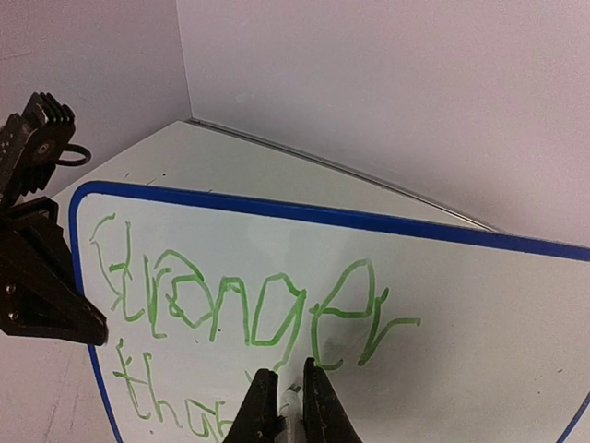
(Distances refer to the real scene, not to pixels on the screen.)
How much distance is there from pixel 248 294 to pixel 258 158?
42.8 centimetres

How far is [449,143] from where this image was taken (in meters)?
0.41

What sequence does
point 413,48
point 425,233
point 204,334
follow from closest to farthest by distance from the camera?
point 425,233 < point 204,334 < point 413,48

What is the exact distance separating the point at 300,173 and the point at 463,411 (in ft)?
1.37

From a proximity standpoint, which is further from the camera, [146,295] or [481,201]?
[481,201]

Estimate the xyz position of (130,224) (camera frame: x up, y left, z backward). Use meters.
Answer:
(-0.001, 0.072, -0.133)

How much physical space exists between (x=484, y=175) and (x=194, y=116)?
2.009 ft

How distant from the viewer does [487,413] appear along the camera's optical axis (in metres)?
0.12

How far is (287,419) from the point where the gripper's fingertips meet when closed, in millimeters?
16

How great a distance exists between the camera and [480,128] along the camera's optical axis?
0.36 meters

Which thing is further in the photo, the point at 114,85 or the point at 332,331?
the point at 114,85

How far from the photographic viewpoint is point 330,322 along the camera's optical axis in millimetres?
124

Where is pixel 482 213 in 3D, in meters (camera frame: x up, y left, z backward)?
(0.014, -0.301, -0.430)

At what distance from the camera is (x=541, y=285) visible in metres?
0.10

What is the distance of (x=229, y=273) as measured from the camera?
12.8cm

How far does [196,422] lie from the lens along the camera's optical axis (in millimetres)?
153

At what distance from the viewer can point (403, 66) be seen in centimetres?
38.1

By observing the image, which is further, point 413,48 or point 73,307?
point 413,48

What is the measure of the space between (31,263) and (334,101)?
1.507 ft

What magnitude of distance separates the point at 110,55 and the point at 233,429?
621mm

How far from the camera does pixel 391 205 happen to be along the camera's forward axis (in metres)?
0.44

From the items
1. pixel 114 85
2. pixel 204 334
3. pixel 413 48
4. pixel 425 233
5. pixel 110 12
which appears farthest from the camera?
pixel 114 85

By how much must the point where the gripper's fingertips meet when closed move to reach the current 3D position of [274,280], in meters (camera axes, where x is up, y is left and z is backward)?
(0.028, 0.008, -0.031)

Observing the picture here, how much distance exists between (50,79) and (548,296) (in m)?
0.64

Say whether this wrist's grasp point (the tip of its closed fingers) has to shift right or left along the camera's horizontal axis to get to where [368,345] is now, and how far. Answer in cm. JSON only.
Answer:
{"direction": "right", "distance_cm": 3.1}

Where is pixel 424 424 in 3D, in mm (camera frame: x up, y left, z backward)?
(-100, -68, -126)

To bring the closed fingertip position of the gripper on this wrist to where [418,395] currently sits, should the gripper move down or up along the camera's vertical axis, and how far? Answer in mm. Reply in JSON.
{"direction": "down", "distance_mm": 29}
